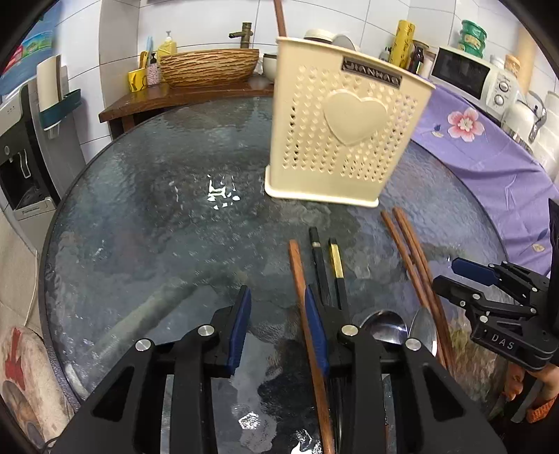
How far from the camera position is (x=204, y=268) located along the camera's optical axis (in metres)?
0.161

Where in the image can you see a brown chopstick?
(302, 290)

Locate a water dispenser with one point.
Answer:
[21,139]

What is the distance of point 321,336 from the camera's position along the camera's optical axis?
8.0cm

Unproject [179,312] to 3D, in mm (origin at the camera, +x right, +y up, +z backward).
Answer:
(-71, -55, -134)

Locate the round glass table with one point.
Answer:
(157, 209)

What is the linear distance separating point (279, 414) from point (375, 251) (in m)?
0.163

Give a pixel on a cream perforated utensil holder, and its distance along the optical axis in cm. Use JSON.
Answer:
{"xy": [344, 126], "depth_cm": 16.0}

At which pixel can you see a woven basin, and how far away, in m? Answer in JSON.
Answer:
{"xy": [209, 66], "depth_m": 0.501}

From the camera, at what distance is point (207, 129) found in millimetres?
336

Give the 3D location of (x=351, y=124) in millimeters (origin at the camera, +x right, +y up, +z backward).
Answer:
(61, 94, -157)

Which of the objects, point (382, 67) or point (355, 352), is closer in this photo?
point (355, 352)

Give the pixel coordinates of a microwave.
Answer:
(468, 75)

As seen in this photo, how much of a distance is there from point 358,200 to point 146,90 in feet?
3.043

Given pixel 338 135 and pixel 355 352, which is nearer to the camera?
pixel 355 352

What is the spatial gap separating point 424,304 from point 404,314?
2.3 centimetres

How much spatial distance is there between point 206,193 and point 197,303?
123 mm

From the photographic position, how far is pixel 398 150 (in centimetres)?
17.6

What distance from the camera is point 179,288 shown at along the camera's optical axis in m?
0.146

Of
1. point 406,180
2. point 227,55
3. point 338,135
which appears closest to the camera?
point 338,135

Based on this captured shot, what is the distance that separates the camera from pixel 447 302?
0.524 ft

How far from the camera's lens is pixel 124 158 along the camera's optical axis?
0.257 metres

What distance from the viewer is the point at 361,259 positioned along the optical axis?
0.606 ft
